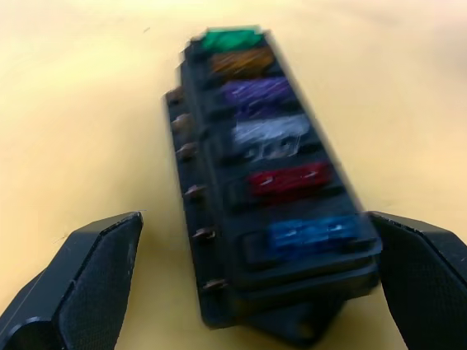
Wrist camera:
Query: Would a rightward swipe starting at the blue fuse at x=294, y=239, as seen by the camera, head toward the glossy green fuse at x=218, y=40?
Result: no
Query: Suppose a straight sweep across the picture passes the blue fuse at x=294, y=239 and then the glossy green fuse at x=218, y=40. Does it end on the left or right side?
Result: left
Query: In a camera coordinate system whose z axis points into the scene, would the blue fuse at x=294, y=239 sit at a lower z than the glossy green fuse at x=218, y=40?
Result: yes
